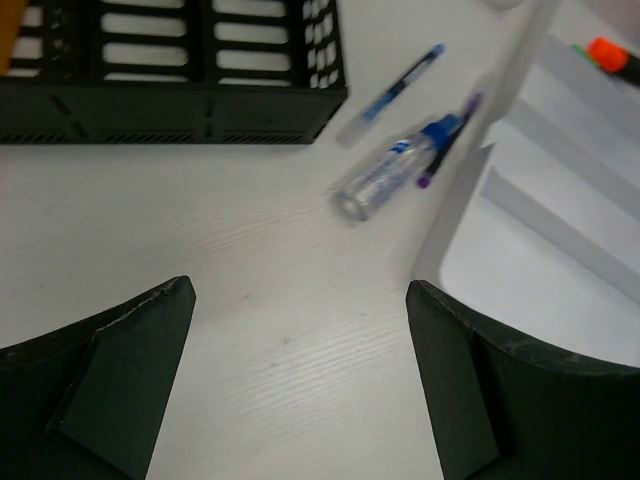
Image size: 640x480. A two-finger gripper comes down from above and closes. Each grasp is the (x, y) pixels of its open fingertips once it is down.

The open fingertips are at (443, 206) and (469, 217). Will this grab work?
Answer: Yes

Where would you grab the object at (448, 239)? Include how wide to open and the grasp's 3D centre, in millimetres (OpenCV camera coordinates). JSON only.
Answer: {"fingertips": [[445, 197], [473, 215]], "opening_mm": 31, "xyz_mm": [126, -32, 336]}

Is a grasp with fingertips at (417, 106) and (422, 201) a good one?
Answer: Yes

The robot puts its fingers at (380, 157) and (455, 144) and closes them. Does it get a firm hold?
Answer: No

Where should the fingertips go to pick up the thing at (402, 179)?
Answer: [[390, 132], [429, 183]]

